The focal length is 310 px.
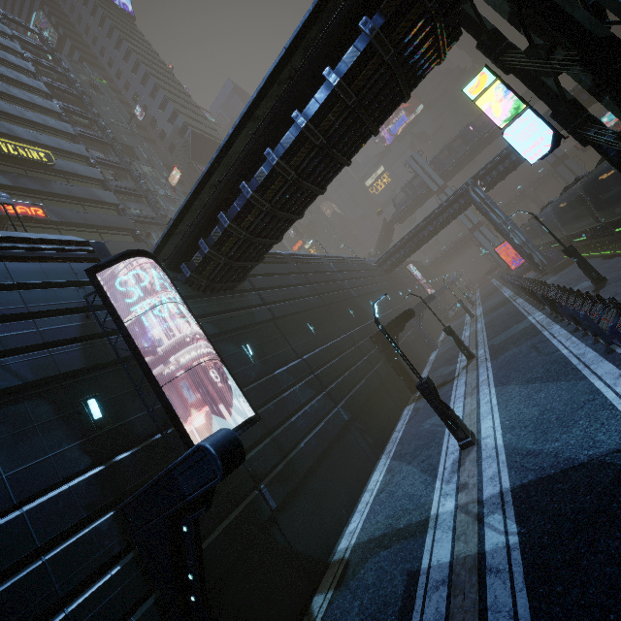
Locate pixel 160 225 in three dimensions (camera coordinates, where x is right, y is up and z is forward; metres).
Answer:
(-15.48, 8.77, 32.06)

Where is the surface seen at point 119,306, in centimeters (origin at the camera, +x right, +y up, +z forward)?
(-607, 14, 988)

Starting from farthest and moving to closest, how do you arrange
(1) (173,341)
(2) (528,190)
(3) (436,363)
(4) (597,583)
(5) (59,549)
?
(2) (528,190) → (3) (436,363) → (1) (173,341) → (5) (59,549) → (4) (597,583)

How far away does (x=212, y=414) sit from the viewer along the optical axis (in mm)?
9914

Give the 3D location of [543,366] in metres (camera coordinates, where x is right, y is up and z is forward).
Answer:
(8.98, -2.15, 11.95)

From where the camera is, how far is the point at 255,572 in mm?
7965

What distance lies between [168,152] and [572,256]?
5368cm

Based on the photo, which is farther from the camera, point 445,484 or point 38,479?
point 445,484

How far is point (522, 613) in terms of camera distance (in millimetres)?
4730

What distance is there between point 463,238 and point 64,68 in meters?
79.7

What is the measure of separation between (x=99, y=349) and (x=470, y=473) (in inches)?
429

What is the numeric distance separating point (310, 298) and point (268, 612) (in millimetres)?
14606

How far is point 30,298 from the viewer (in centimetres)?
809

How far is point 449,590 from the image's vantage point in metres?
5.94

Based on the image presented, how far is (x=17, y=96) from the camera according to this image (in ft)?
88.7

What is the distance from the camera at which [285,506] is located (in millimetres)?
9711

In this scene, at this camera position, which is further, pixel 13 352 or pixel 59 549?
pixel 13 352

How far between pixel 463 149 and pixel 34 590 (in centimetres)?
6625

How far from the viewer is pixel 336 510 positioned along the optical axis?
11.0 meters

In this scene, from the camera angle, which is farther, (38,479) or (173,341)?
(173,341)

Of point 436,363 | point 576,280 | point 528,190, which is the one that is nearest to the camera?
point 576,280

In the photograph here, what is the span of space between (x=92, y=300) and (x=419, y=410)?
1594 cm

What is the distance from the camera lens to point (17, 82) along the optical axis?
2852 cm
